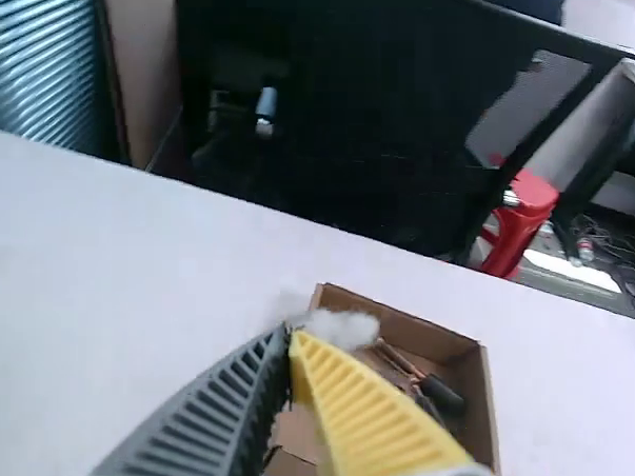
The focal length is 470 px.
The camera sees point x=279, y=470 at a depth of 31cm.
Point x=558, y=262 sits 180cm from the camera.
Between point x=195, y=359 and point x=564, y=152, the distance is 196cm.
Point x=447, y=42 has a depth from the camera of 62cm.
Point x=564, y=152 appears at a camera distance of 193cm.
